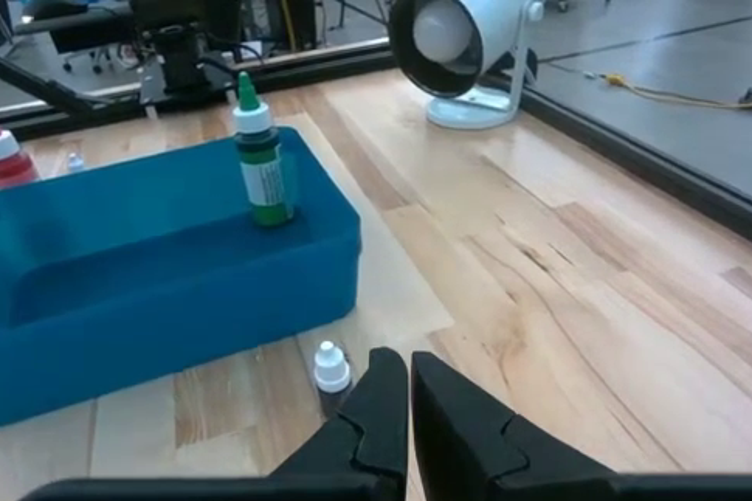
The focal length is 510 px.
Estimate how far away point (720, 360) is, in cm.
27.8
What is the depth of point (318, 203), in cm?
37.9
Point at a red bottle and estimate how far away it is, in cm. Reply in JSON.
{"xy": [10, 169], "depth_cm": 39.4}
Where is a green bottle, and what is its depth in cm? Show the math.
Position in the image: (258, 140)
Edges: (241, 74), (277, 225)
Apparent size = √((277 − 241)² + (225 − 74)²) = 155 px
True size ≈ 11.9 cm
Distance from the camera = focal length × true size / apparent size = 510 × 11.9 / 155 = 39.2 cm
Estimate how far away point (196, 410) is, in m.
0.284
